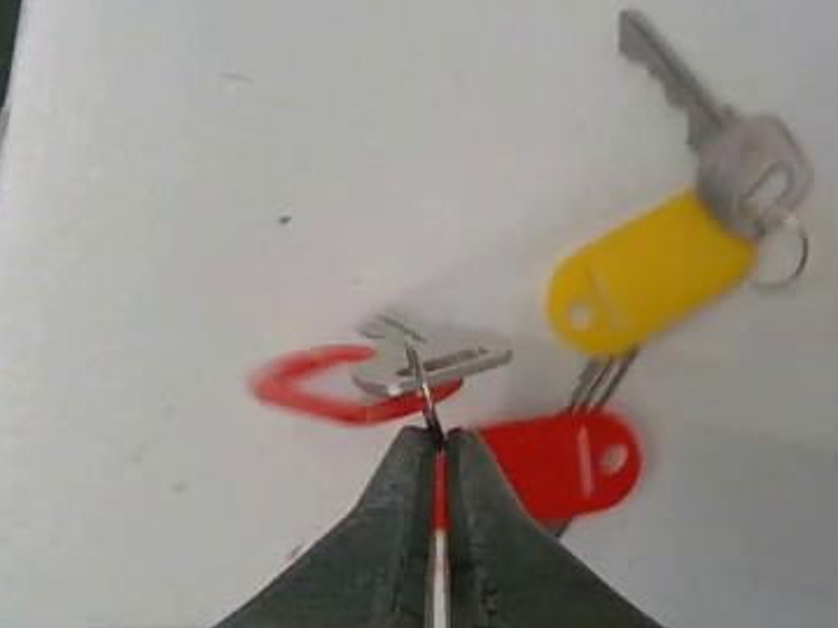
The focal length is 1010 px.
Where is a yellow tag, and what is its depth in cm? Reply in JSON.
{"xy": [657, 267], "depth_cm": 20.2}
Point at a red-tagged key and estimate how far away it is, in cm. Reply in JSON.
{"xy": [568, 454], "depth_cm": 20.7}
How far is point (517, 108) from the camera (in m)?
0.200
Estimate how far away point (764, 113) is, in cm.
20.8
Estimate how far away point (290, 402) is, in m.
0.202
